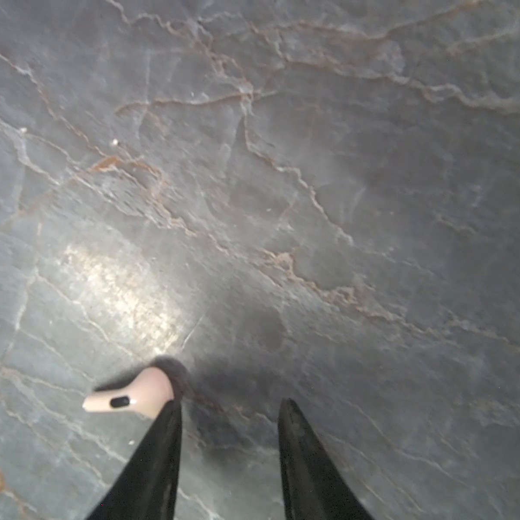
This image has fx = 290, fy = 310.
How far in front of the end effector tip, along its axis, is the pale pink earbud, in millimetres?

6 mm

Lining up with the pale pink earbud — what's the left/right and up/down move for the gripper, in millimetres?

29 mm left; 2 mm up

